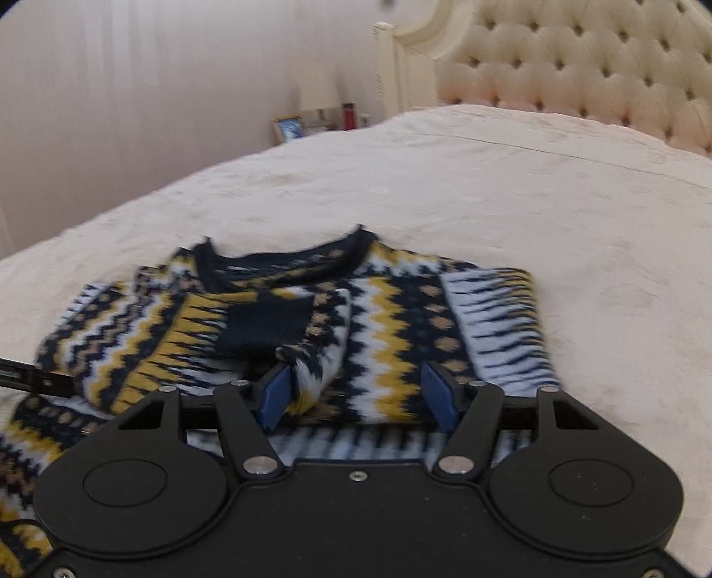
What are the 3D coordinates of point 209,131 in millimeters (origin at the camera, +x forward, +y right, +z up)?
(1166, -657, 693)

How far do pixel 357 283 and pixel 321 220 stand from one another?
0.501 ft

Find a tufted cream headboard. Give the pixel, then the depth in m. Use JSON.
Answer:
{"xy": [578, 58], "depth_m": 0.615}

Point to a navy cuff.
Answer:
(266,328)

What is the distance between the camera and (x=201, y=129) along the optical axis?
1.136 meters

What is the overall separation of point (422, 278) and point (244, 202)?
326mm

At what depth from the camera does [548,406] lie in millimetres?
77

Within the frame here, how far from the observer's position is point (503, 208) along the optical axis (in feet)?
1.223

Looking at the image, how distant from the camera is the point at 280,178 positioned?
1.792ft

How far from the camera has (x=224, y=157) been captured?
127.3 centimetres

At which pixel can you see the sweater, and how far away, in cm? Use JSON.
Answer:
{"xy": [388, 321], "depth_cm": 21.1}

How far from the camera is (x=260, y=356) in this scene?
177 millimetres

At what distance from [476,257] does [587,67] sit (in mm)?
892

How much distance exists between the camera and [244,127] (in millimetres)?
1268

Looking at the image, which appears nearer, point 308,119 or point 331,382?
point 331,382

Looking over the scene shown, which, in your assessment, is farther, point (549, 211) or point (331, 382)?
point (549, 211)

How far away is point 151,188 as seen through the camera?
3.577 ft

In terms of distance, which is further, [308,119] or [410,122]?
[308,119]

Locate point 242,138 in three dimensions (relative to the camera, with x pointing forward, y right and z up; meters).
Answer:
(1.288, -0.543, 0.698)

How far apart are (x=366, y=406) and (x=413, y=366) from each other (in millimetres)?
37

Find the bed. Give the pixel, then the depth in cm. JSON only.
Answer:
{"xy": [578, 222], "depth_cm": 32.9}
